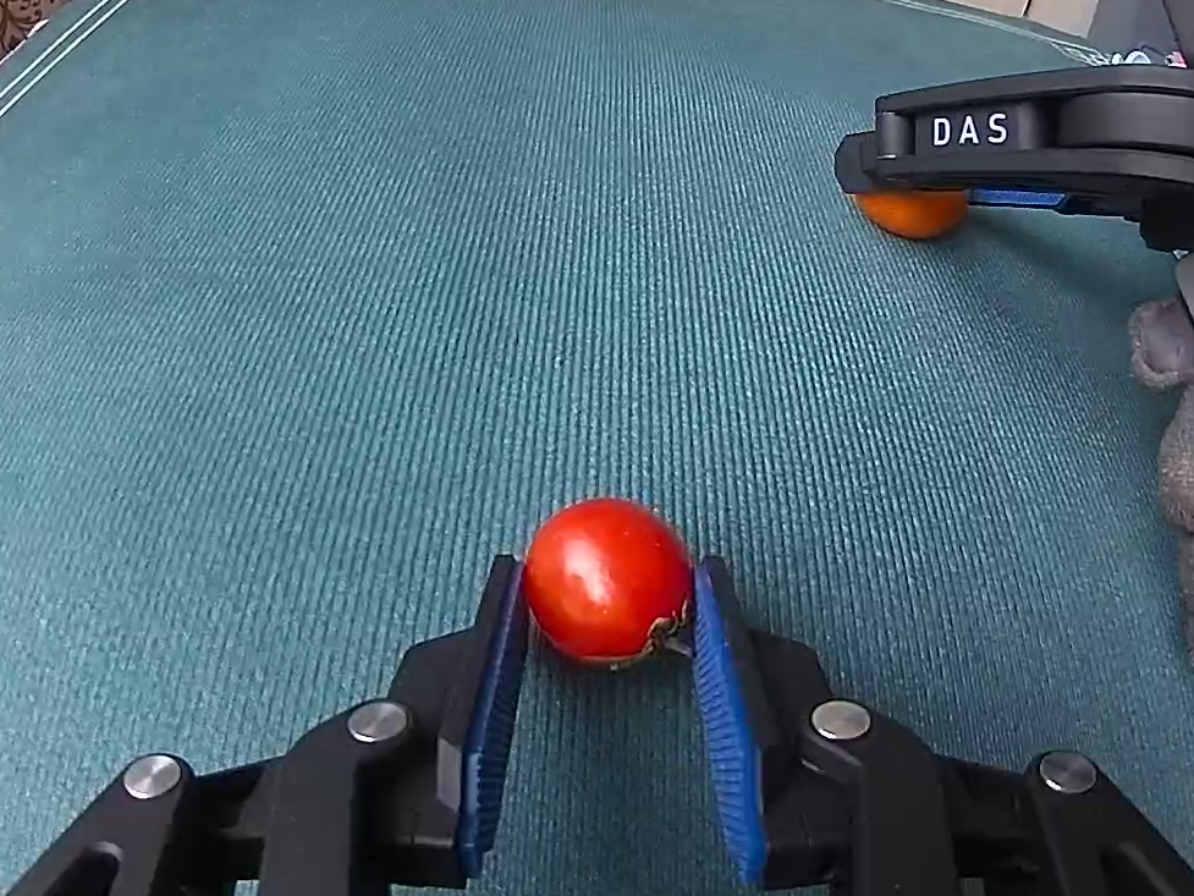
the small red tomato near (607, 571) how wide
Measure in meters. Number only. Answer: 0.026
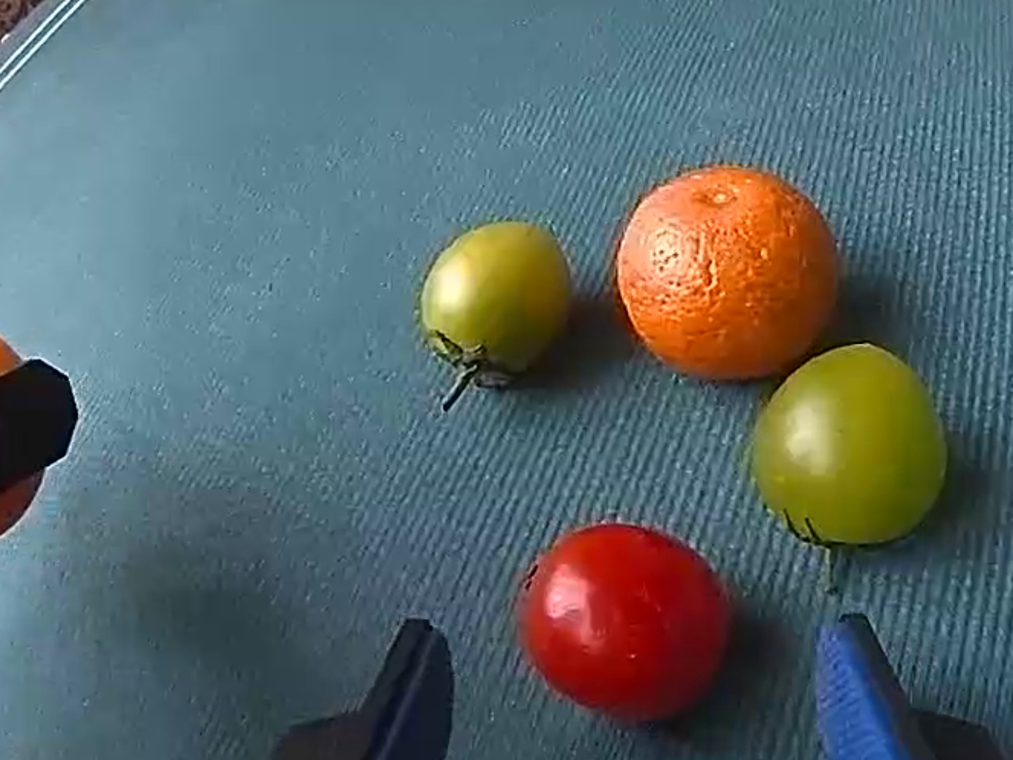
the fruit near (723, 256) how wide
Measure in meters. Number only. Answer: 0.039
